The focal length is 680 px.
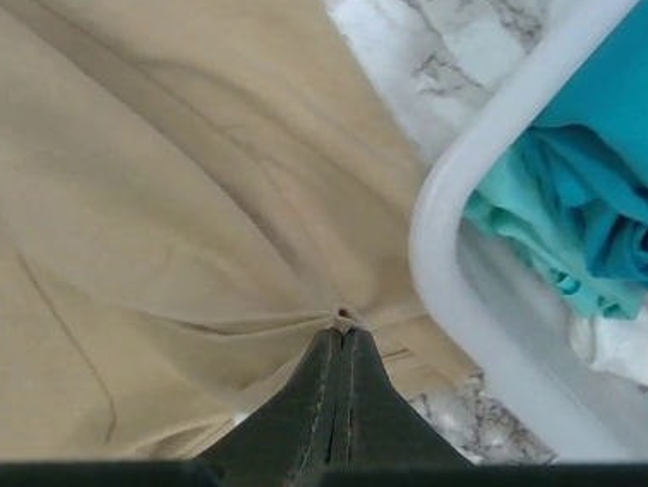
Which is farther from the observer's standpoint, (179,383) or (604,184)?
(179,383)

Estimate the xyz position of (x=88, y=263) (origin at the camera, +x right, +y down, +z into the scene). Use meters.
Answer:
(-0.087, 0.007, 0.257)

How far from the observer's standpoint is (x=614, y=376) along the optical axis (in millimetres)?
333

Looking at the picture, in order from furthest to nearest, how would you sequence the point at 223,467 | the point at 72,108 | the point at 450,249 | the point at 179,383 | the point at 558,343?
the point at 558,343 → the point at 179,383 → the point at 72,108 → the point at 450,249 → the point at 223,467

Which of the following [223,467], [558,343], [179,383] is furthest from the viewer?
[558,343]

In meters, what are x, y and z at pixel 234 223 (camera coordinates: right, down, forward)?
(-0.034, -0.007, 0.259)

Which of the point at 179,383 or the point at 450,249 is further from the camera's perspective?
the point at 179,383

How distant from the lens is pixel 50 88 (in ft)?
0.800

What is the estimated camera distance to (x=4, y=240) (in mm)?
262

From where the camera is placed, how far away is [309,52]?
0.265m

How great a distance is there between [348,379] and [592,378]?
26.1cm

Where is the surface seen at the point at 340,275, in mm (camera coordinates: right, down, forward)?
(7, 14, 288)

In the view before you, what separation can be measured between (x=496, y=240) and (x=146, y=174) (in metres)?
0.152

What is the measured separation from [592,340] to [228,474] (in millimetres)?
263

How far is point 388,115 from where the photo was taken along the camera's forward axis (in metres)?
0.279

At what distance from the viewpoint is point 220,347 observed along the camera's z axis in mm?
260

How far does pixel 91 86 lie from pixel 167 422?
13.2 cm

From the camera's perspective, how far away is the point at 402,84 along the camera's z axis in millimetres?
284

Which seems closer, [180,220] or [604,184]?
[604,184]

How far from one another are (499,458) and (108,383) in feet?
0.645

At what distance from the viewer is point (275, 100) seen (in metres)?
0.263

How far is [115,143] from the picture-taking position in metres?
0.251

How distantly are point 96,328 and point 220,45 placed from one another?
11.9cm
